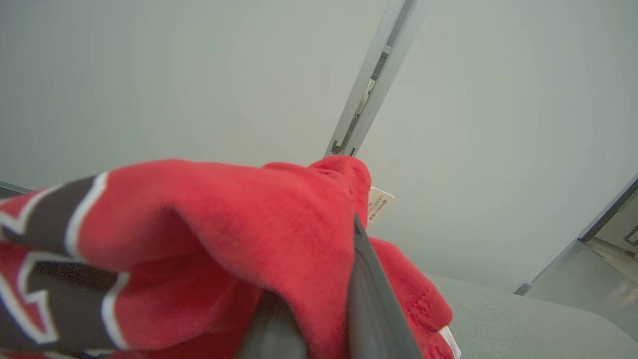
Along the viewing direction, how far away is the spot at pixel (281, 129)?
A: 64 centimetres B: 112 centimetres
A
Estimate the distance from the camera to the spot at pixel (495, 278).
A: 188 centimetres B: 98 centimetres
B
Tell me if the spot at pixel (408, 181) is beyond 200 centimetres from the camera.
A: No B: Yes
A
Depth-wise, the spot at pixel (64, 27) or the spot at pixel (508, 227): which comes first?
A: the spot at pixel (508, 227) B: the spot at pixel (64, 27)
B
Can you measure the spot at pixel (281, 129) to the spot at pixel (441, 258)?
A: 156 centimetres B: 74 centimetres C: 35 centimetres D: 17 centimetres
B
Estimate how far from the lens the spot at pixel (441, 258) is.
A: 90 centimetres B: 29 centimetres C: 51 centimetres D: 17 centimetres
A
